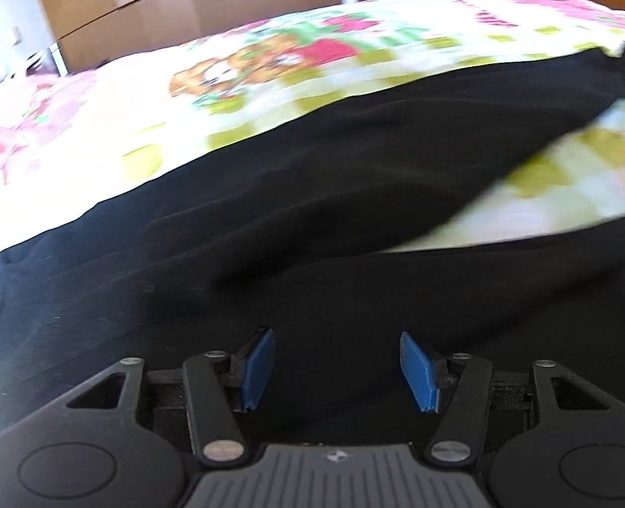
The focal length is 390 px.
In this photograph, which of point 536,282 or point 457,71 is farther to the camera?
point 457,71

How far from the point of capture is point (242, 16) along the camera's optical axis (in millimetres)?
1855

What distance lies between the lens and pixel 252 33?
856mm

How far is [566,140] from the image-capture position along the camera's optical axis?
27.1cm

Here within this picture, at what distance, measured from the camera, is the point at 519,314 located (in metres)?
0.161

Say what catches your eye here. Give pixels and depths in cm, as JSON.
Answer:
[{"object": "floral sheet", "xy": [282, 58], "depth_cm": 59.2}]

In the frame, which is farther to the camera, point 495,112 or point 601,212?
point 495,112

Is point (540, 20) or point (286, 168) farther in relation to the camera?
point (540, 20)

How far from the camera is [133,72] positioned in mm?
860

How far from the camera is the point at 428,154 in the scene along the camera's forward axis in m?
0.261

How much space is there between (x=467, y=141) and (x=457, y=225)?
8.0cm

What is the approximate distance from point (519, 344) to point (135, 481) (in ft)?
0.515

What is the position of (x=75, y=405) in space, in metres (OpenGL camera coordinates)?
(-0.055, -0.035, -0.071)

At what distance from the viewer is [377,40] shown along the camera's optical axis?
0.541 metres

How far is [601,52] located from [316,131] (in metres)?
0.464

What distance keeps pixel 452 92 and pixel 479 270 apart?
24.2cm

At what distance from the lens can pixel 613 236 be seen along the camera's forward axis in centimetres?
17.8

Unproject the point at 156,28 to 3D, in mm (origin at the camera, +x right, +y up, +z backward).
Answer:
(-897, 1252, -1773)
